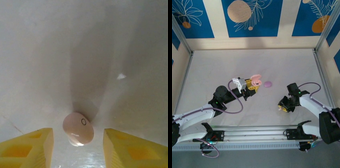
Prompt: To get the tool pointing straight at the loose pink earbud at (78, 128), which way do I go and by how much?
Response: 0 mm to the left, 8 mm up.

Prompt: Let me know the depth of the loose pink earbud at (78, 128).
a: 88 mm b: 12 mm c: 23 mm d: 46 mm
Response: a

